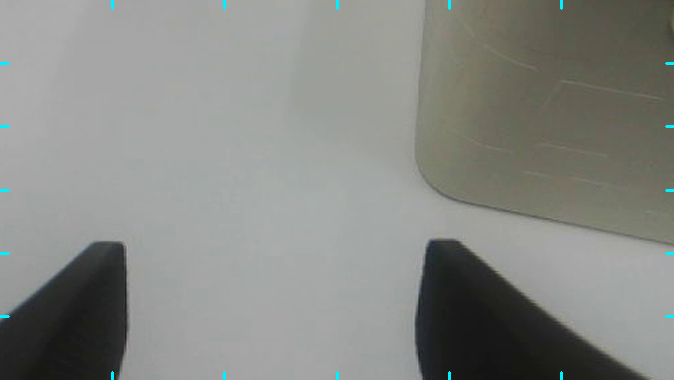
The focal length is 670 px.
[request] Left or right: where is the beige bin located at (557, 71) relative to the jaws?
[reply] Right, I think.
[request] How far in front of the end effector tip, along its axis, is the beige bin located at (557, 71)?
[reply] 181 mm ahead.
